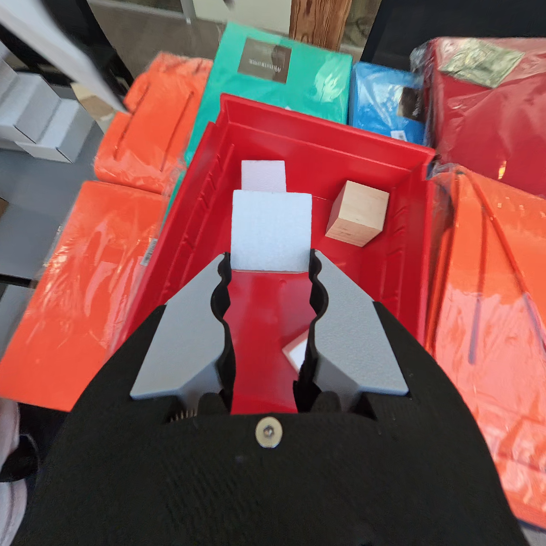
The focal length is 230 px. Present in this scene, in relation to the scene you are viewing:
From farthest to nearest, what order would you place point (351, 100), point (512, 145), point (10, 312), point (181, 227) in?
point (10, 312)
point (351, 100)
point (512, 145)
point (181, 227)

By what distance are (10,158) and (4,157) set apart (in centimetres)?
1.7

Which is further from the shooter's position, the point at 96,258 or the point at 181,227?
the point at 96,258

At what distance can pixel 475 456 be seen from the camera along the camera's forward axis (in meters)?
0.050

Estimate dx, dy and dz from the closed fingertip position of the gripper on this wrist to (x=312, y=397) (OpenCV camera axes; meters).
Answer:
(0.038, 0.130, 0.062)

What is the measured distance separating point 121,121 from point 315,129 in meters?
0.410

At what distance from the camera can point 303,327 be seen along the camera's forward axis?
266 mm

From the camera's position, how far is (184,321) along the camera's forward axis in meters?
0.084

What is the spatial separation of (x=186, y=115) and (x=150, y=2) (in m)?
2.624

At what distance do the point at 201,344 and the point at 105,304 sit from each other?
35.3cm

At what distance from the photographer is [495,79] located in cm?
37.5

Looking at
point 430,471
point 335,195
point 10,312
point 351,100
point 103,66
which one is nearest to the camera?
point 430,471

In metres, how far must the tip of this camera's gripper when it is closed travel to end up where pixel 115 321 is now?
0.309

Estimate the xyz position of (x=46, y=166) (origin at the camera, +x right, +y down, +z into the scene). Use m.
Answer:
(-0.611, -0.288, 0.618)

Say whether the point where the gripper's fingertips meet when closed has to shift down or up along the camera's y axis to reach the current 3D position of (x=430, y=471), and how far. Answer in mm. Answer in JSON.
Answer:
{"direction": "down", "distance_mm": 52}

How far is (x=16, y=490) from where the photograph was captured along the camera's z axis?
0.979ft

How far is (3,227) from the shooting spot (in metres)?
0.568

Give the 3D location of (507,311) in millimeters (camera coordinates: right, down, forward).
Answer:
(229, 38, 223)

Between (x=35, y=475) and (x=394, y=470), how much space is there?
50.1cm

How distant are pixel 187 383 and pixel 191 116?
1.709 feet

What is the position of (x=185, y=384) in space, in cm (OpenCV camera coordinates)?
(-2.4, 3.1, 6.3)

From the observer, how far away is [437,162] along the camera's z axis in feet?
1.151

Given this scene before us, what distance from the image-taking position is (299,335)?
25.9cm

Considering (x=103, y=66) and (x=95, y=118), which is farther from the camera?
(x=103, y=66)

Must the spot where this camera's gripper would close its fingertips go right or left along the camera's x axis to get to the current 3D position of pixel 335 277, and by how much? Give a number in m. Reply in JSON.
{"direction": "right", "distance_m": 0.031}

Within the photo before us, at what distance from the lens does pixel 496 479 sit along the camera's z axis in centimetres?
4.7

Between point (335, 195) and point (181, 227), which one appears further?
point (335, 195)
